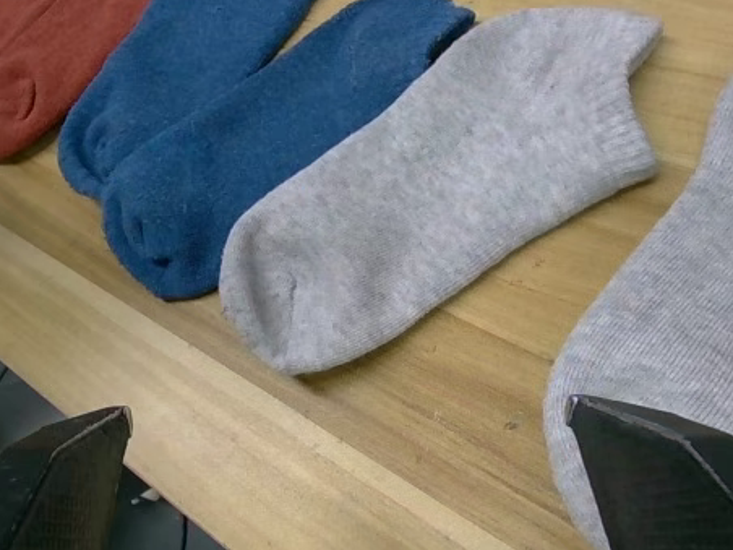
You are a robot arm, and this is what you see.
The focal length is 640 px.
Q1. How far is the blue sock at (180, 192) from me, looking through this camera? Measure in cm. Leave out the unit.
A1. 26.4

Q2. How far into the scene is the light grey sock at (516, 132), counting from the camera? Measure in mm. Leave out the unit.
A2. 229

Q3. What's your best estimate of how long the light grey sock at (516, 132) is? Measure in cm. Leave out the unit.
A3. 17.9

